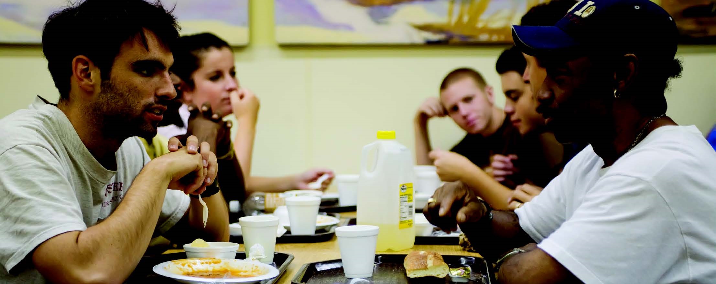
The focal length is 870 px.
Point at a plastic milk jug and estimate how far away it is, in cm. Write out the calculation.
Location: (387, 192)
Edge pixels: (382, 131), (392, 249)
Apparent size = sqrt((392 - 382)^2 + (249 - 131)^2) = 118 px
Actual size ≈ 23.9 cm
Depth = focal length * actual size / apparent size = 870 * 23.9 / 118 = 176.2 cm
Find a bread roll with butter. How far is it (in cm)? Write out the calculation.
Location: (425, 265)
Edge pixels: (403, 262), (449, 268)
Apparent size = sqrt((449 - 403)^2 + (268 - 262)^2) = 46 px
Actual size ≈ 7.8 cm
Depth = focal length * actual size / apparent size = 870 * 7.8 / 46 = 147.5 cm
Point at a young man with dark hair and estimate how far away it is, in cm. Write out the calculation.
Location: (471, 119)
Edge pixels: (452, 179), (475, 71)
Apparent size = sqrt((475 - 452)^2 + (179 - 71)^2) = 110 px
Actual size ≈ 41.5 cm
Depth = focal length * actual size / apparent size = 870 * 41.5 / 110 = 328.2 cm
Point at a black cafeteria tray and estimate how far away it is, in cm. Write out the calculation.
Location: (303, 237)
Edge pixels: (231, 242), (344, 225)
Apparent size = sqrt((344 - 231)^2 + (242 - 225)^2) = 114 px
Actual size ≈ 24.1 cm
Depth = focal length * actual size / apparent size = 870 * 24.1 / 114 = 183.9 cm
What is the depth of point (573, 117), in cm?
148.2
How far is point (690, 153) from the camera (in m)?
1.34
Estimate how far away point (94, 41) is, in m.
1.57
